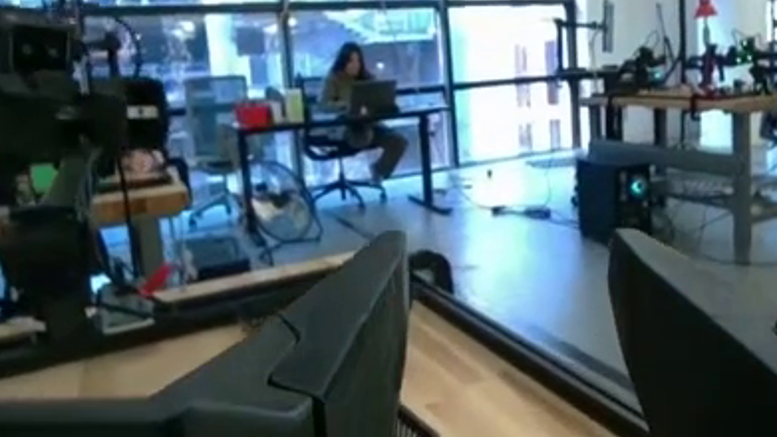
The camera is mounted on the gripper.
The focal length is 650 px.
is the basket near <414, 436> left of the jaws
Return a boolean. true
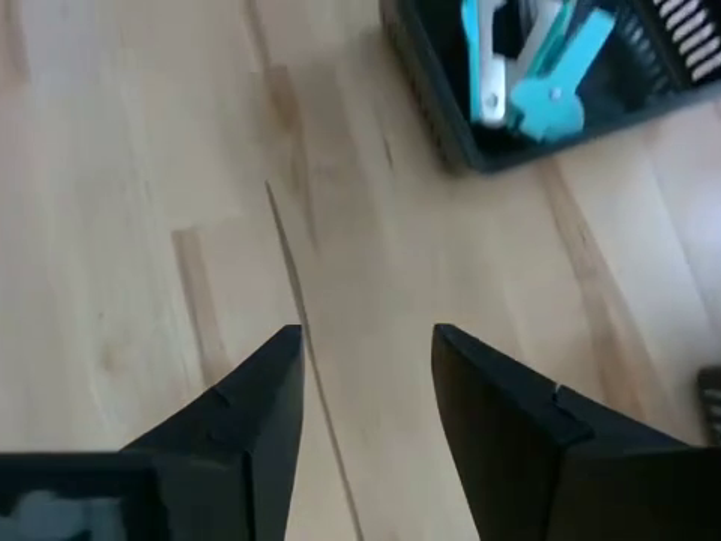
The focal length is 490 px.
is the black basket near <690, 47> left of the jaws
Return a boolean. false
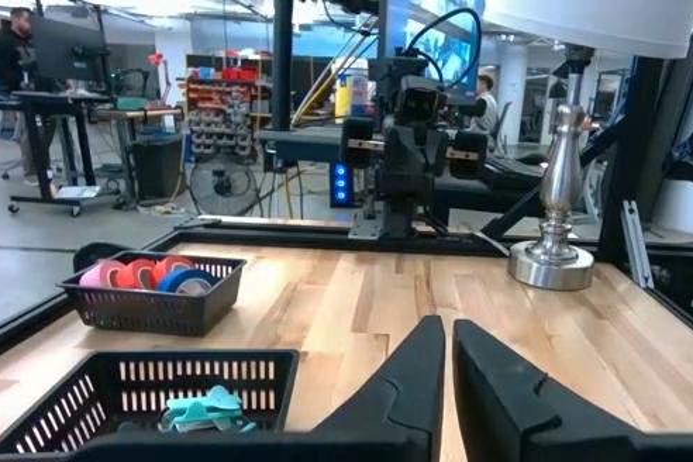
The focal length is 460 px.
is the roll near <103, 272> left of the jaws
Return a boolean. true
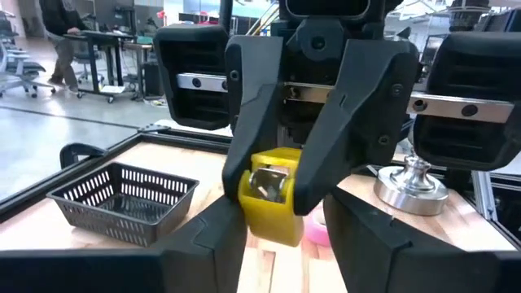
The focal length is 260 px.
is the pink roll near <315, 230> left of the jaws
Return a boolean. false
